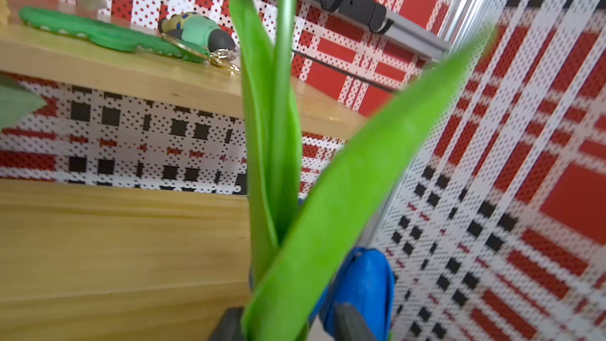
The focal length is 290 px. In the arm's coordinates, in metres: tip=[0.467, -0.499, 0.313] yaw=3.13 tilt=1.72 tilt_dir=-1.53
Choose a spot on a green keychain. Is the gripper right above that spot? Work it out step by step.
Green keychain: at (104, 34)
Going straight down, the gripper lands: below the image
Offset right in the image ≈ -0.110 m
Offset up in the image ≈ 0.070 m
Image right, in the arm's axes = (cos(yaw), sin(yaw)) = (cos(3.13), sin(3.13)) = (-1.000, 0.012)
Image up, in the arm's axes = (-sin(yaw), cos(yaw)) = (-0.012, -1.000)
Move = offset right × image right + offset up × image up = -0.110 × (-1.000, 0.012) + 0.070 × (-0.012, -1.000) = (0.109, -0.071) m
Goal = tip + move = (0.467, -0.499) + (0.109, -0.071) = (0.576, -0.570) m
Length of the move = √(0.109² + (-0.071)²) = 0.130 m
Lined up (within 0.02 m)? 0.130 ≥ 0.02, so no
